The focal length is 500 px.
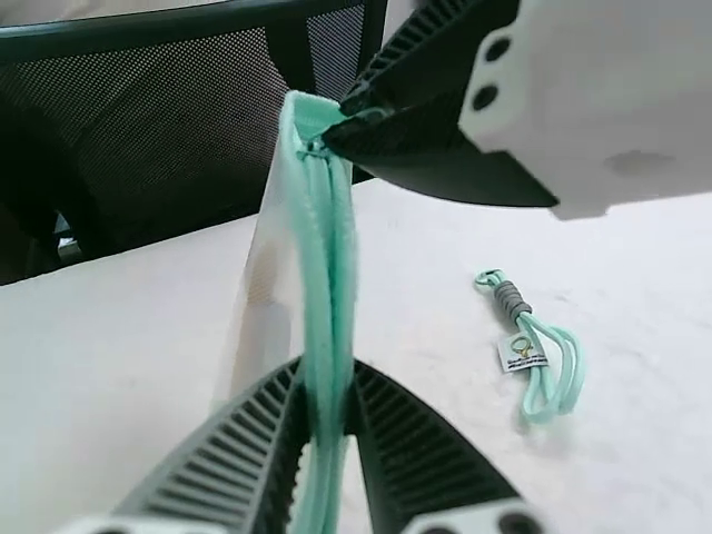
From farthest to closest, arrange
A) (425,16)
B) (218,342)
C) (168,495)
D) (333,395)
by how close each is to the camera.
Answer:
1. (218,342)
2. (425,16)
3. (333,395)
4. (168,495)

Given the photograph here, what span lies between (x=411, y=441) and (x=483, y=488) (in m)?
0.017

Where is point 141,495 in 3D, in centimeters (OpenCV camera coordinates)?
(-3.3, 3.9, 8.3)

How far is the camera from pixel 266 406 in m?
0.111

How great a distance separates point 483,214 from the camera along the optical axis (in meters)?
0.384

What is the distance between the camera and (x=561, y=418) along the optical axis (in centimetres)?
26.5

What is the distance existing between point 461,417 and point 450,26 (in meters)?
0.193

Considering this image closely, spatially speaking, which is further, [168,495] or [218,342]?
[218,342]

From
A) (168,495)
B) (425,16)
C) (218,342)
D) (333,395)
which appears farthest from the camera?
(218,342)

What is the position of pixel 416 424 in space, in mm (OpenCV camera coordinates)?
(15, 34, 105)

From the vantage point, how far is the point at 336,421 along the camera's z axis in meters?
0.121

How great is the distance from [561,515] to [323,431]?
169 mm

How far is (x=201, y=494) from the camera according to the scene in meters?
0.085

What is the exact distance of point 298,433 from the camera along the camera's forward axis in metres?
0.112

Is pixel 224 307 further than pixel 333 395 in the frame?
Yes

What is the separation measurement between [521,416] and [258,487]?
0.213 metres

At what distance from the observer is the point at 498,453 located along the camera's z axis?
253mm

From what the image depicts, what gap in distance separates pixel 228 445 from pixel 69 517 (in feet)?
0.666

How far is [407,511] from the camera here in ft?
0.269

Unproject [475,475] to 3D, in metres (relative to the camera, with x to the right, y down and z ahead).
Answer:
(0.023, 0.038, 0.090)

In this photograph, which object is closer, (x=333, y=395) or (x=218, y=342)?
(x=333, y=395)

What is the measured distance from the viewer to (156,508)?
0.080m
